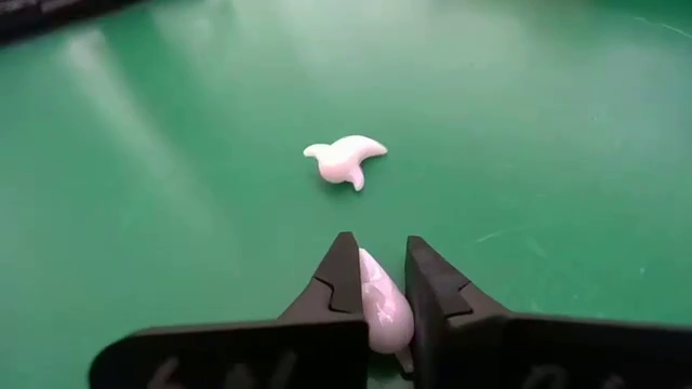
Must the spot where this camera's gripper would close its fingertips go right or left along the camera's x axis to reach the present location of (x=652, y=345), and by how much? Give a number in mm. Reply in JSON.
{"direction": "right", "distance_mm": 21}

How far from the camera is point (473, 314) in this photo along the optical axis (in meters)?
0.062

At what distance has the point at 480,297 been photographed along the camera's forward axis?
68 millimetres

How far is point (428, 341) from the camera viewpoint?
72 mm

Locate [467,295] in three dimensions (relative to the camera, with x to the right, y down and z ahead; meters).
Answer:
(0.023, 0.020, 0.069)

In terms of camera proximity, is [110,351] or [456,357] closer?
[110,351]

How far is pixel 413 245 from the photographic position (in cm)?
9.4

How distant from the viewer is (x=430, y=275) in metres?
0.078

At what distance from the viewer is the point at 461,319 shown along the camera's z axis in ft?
0.198

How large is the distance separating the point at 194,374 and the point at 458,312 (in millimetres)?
44

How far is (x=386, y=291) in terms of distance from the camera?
0.084 m

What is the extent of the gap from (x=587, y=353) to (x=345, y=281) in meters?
0.047

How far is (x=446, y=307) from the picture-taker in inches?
2.54

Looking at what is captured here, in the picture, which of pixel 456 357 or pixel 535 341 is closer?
pixel 535 341

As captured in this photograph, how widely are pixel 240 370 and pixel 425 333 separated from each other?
0.151 feet

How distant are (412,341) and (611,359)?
0.052 metres

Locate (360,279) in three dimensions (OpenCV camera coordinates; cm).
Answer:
(0.2, 1.9, 7.8)

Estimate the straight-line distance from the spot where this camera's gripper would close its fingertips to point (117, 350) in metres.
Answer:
0.081

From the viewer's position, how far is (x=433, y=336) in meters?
0.068

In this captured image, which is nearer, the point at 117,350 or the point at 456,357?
the point at 117,350

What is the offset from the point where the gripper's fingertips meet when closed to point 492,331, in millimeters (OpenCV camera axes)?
(8, -1, -64)

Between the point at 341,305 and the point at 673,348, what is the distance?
1.83 inches

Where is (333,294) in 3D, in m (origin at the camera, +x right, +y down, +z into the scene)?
(-0.003, 0.020, 0.070)
